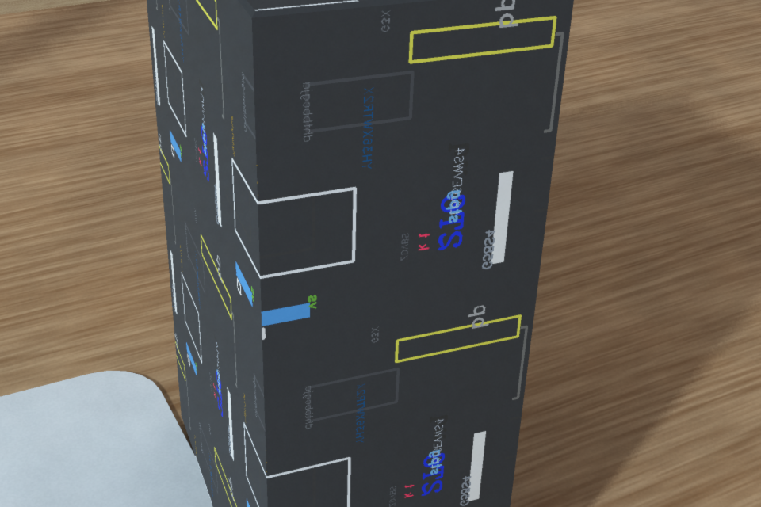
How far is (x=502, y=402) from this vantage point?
0.230m

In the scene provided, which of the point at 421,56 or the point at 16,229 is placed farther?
the point at 16,229

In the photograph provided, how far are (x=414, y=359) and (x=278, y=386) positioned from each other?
2.8 cm

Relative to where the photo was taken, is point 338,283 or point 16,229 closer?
point 338,283

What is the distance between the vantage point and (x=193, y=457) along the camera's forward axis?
312 mm

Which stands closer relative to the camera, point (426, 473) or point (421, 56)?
point (421, 56)

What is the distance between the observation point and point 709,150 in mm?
500

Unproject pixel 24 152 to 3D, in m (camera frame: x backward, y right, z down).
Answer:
(-0.477, -0.155, -0.044)

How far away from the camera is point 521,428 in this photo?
330 mm

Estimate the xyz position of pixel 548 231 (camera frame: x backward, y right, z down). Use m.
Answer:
(-0.432, 0.066, -0.009)

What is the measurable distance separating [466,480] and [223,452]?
61 millimetres

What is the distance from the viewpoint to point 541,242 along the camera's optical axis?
0.211m

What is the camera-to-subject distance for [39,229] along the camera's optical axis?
422 mm

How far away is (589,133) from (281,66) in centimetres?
35.8

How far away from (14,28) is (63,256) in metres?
0.251

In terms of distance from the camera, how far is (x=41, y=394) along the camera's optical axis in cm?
33.5

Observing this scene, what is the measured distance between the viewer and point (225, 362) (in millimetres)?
239

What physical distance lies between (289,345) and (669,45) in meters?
0.470

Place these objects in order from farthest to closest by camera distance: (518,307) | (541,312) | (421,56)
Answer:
(541,312) > (518,307) > (421,56)

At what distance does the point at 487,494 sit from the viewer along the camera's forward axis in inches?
9.56

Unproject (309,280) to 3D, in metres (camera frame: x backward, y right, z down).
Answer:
(-0.196, -0.013, 0.005)

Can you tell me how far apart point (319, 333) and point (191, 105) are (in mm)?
59

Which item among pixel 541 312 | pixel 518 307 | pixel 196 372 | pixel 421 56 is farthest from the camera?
pixel 541 312
